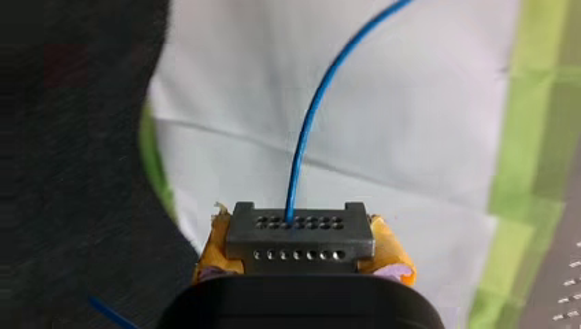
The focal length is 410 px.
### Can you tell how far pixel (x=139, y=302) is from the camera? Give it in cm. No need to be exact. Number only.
51

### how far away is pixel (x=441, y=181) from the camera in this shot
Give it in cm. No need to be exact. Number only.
36

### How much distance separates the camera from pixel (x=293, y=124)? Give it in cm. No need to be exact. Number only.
42

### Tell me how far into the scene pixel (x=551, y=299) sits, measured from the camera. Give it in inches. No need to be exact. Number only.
14

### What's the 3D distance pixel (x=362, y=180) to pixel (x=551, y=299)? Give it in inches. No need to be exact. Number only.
8

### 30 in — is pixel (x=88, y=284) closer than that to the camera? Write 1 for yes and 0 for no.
1

